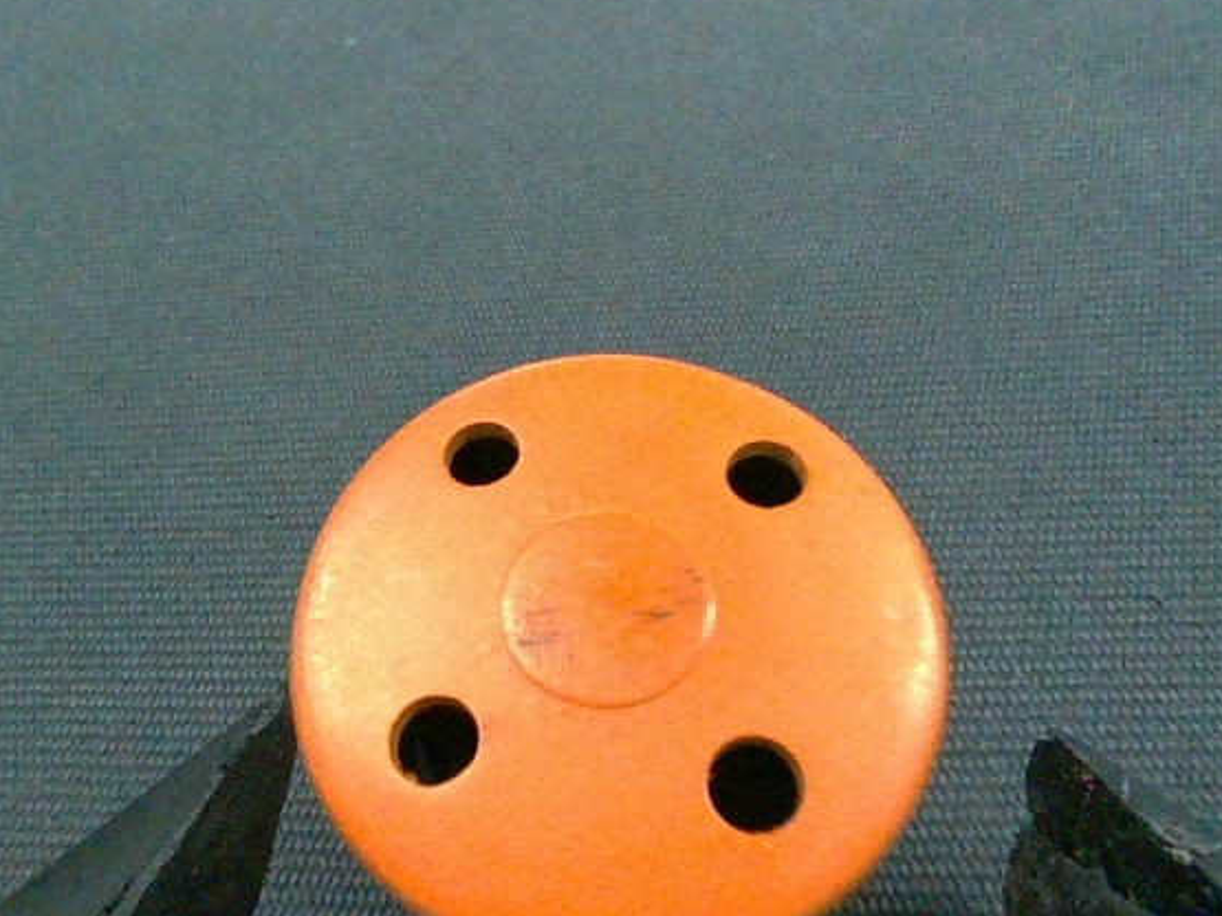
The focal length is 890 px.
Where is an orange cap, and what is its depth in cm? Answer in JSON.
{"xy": [619, 670], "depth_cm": 6.8}
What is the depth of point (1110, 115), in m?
0.204
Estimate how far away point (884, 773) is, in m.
0.068
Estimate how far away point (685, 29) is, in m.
0.239
